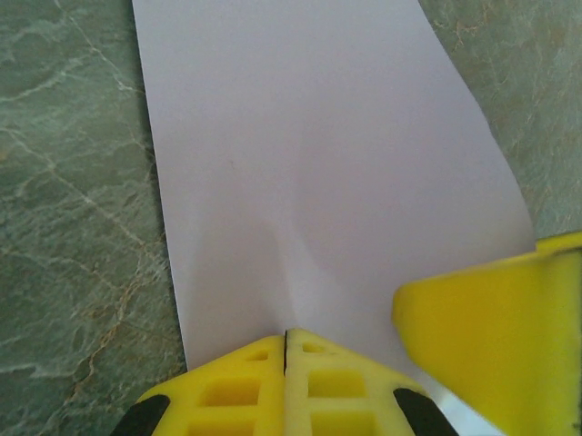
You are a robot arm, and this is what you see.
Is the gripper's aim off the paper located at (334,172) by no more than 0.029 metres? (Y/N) N
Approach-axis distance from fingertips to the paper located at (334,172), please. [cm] 3.3 centimetres
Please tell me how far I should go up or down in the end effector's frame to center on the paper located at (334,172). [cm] 3.8 centimetres up
